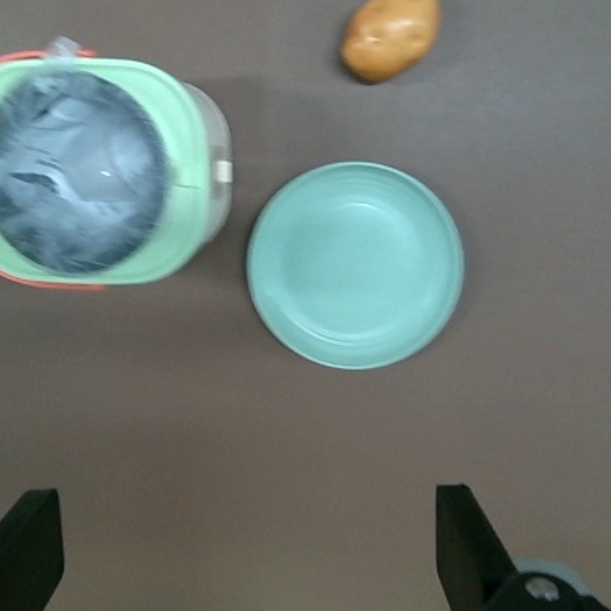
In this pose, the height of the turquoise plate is 2.1 centimetres.
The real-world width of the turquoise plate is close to 20.3 centimetres.
